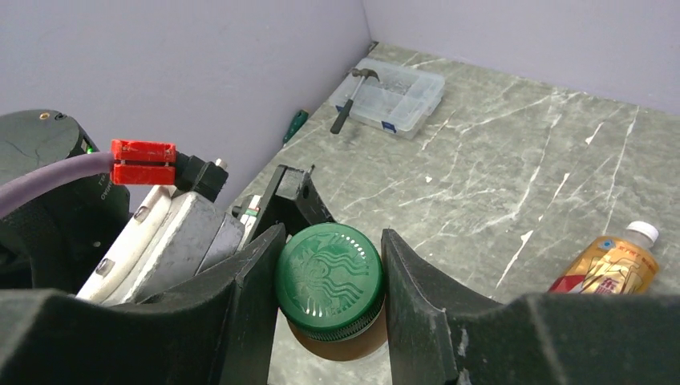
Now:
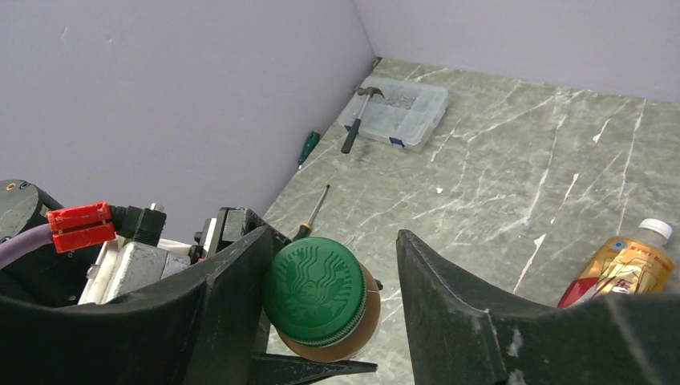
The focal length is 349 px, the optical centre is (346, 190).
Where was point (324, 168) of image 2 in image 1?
[310, 148]
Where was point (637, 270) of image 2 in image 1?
[625, 270]
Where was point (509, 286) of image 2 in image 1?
[492, 280]
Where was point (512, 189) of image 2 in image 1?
[502, 184]
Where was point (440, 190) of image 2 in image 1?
[429, 179]
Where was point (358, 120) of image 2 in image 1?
[351, 101]
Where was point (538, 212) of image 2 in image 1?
[527, 208]
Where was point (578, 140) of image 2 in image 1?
[571, 141]
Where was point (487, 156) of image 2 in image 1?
[479, 149]
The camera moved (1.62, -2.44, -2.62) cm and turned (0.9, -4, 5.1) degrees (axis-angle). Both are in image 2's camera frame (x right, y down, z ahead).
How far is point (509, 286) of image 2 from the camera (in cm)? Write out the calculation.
In image 1: (492, 280)
Lens distortion: small
Corrected for the turn = (492, 280) rotated by (-0.9, 4, -5.1) degrees = (530, 274)
Disparity in x = 530 − 509 = 21 px
Pixels from centre = 530 − 346 = 184 px
Depth = (focal length × move right − pixels from centre × move ahead) / disparity = (349 × 1.62 − 184 × (-2.62)) / 21 = (565.38 − (-482.08)) / 21 = 1047.46 / 21 = 49.9 cm
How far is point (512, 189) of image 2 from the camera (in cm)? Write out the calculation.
In image 1: (502, 184)
Lens distortion: small
Corrected for the turn = (502, 184) rotated by (-0.9, 4, -5.1) degrees = (531, 174)
Disparity in x = 531 − 512 = 19 px
Pixels from centre = 531 − 346 = 185 px
Depth = (focal length × move right − pixels from centre × move ahead) / disparity = (349 × 1.62 − 185 × (-2.62)) / 19 = (565.38 − (-484.7)) / 19 = 1050.08 / 19 = 55.3 cm
